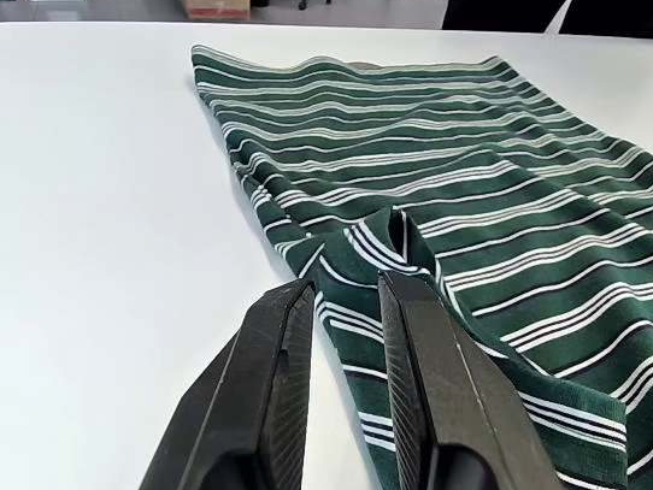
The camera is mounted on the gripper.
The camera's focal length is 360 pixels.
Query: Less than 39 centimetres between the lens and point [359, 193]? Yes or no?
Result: yes
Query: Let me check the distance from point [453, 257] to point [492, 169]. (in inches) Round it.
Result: roughly 5 inches
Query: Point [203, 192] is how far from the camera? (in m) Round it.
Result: roughly 0.23 metres
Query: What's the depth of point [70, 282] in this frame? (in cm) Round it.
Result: roughly 17 centimetres
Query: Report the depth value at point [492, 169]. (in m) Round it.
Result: roughly 0.29 metres
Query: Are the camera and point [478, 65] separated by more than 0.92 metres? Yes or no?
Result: no
